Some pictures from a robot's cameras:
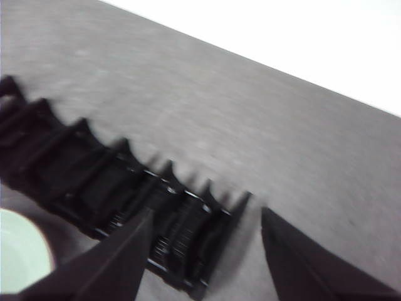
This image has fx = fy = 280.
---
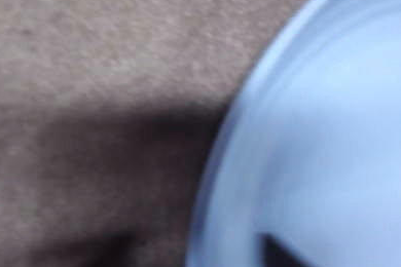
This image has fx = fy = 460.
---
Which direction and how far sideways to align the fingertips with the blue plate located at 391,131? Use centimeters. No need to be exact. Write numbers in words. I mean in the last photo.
seven centimetres right
